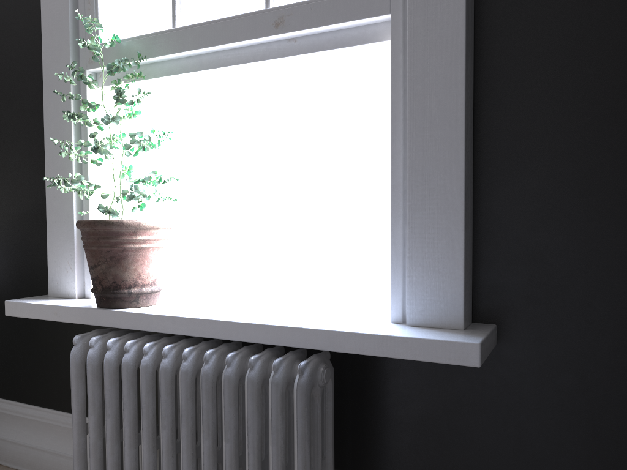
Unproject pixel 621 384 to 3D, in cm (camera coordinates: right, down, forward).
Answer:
(89, 40, 158)

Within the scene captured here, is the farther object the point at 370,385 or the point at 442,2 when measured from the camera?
the point at 370,385

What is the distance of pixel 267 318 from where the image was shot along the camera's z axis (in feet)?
6.10

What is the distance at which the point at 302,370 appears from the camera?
1.63m

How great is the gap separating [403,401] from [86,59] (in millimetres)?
1910

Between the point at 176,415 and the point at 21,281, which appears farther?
the point at 21,281

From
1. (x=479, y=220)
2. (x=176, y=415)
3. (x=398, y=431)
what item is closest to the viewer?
(x=479, y=220)

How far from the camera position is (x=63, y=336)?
2.62 meters

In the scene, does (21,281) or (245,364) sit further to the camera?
(21,281)

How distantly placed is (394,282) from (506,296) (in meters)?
0.35

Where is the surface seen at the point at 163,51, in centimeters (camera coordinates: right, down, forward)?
(-59, -77, 214)

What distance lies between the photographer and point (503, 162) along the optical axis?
170 centimetres

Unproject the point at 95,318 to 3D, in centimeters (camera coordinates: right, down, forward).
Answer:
(-84, 28, 210)

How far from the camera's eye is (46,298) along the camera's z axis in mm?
2403

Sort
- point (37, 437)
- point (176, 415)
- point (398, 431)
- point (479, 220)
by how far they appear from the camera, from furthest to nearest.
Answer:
point (37, 437)
point (176, 415)
point (398, 431)
point (479, 220)

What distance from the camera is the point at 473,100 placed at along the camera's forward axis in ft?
5.63

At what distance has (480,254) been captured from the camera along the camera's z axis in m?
1.74

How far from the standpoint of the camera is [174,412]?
187 centimetres

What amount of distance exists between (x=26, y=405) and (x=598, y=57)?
2.90 metres

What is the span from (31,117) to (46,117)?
325 mm

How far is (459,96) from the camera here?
5.29ft

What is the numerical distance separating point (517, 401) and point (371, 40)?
1.26 metres

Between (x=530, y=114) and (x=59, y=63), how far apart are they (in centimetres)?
194
